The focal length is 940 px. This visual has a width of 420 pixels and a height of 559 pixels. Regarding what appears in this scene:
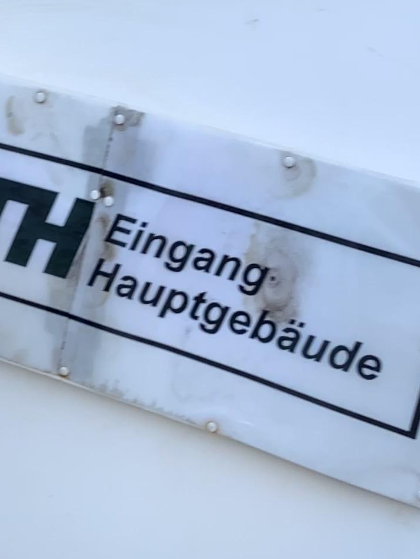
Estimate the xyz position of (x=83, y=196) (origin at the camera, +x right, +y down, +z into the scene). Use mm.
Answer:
(-131, -86, 976)

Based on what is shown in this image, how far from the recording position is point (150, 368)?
99 cm

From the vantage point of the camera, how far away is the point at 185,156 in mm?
939

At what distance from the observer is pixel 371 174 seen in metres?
0.89

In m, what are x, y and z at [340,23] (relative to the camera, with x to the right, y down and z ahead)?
(0.13, -0.26, 0.92)

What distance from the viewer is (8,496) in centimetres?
109

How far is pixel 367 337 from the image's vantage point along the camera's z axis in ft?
3.01

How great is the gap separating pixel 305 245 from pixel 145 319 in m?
0.18

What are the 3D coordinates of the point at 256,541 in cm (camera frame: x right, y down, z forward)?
(5, 27, 102)

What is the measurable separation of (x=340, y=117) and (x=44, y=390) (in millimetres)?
441

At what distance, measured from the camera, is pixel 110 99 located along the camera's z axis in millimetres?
979

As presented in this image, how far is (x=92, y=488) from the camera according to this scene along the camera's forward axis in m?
1.06

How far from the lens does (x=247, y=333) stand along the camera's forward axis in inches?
37.7

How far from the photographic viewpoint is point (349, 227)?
904 millimetres
